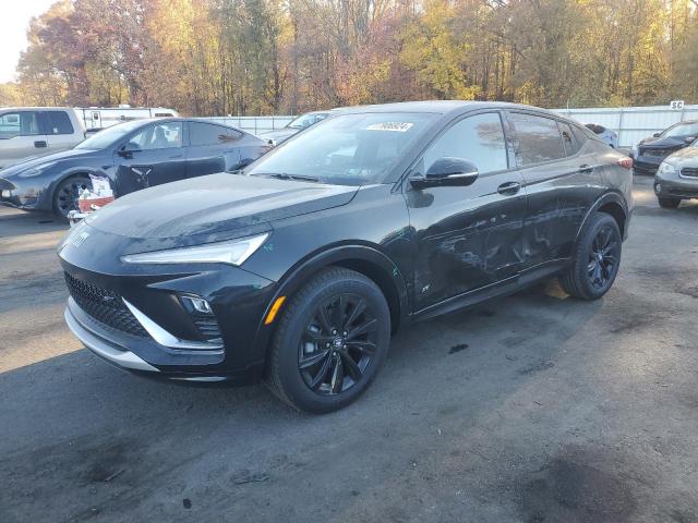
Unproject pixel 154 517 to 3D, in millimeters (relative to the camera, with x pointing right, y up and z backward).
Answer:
(-823, -1081, -2393)

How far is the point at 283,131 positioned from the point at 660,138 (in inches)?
382

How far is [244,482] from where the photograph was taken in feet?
8.60

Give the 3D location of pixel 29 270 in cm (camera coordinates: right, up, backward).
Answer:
(-349, -10, -619)

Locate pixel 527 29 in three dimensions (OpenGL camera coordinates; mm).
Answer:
(9454, 12288, -30000)

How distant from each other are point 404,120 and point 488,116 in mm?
663

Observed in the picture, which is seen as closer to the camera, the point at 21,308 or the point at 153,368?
the point at 153,368

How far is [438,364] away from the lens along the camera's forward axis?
3855mm

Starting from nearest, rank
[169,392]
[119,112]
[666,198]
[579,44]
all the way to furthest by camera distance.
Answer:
[169,392] < [666,198] < [119,112] < [579,44]

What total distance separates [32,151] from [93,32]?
39479 millimetres

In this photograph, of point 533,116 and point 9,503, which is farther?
point 533,116

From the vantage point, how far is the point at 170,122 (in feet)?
29.7

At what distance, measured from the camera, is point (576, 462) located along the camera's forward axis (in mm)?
2760

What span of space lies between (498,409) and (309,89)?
40711 mm

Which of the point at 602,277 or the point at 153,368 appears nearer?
the point at 153,368

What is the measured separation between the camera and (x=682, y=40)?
2808 centimetres

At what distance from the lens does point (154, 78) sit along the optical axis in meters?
45.2

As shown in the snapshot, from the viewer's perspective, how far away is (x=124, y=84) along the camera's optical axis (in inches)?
1891

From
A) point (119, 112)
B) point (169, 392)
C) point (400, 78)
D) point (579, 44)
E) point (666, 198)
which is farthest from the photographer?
point (400, 78)

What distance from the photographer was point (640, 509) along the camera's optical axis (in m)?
2.43

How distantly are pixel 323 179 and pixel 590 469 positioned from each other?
221cm

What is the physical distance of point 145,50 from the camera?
1775 inches

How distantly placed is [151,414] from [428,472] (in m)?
1.59
